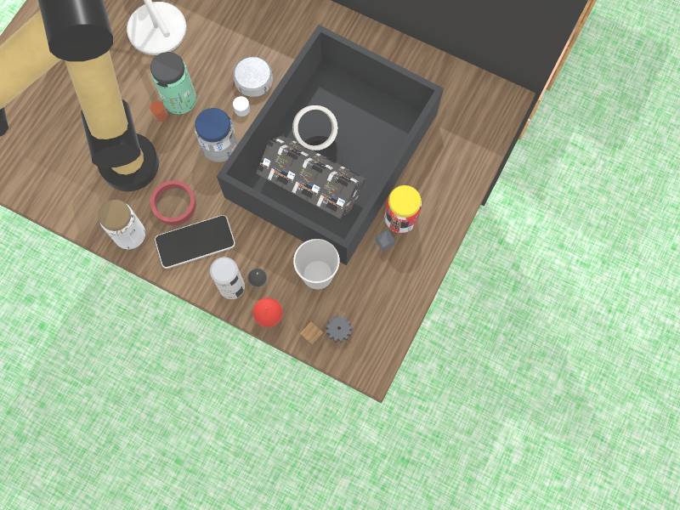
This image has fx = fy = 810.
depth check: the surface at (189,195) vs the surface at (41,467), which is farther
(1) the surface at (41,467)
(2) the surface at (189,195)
(1) the surface at (41,467)
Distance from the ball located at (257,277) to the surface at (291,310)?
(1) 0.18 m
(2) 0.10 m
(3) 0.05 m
(2) 0.10 m
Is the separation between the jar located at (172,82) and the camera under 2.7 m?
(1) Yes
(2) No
(1) Yes
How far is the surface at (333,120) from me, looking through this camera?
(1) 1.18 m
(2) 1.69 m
(2) 1.69 m
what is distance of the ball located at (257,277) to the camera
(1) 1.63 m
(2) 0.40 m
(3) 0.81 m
(1) 1.63 m
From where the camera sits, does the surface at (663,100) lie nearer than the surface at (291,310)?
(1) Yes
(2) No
(2) No
